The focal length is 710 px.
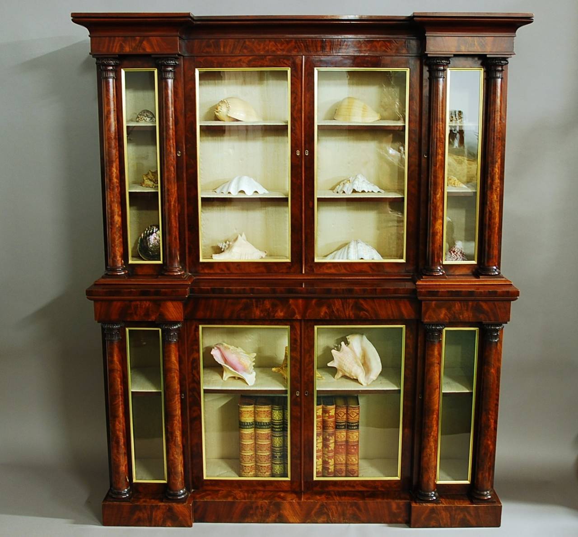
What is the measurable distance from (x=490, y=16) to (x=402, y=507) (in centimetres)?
221

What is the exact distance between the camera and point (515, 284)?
3.87 meters

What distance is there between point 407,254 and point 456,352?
19.9 inches

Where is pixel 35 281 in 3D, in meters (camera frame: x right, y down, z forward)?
(-1.40, 0.07, 3.92)

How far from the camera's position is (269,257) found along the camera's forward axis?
3.28 meters

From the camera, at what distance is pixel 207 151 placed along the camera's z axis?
3225 millimetres

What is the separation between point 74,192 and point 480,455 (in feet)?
8.07

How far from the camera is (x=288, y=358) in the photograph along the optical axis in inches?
130

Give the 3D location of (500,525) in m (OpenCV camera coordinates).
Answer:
(0.98, 1.20, 3.31)

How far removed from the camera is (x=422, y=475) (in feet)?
10.8

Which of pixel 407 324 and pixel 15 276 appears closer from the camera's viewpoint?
pixel 407 324

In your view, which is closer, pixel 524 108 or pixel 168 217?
pixel 168 217

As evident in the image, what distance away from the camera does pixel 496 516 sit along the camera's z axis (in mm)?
3303

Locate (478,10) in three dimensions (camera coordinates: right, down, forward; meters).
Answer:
(0.97, -1.33, 3.65)

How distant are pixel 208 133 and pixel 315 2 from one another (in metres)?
1.01

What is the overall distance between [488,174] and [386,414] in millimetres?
1208

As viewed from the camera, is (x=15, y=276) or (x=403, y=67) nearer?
(x=403, y=67)

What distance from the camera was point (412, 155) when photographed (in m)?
3.16

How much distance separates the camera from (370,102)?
10.5ft

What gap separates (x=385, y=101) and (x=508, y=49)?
0.56m

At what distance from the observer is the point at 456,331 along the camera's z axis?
322 centimetres
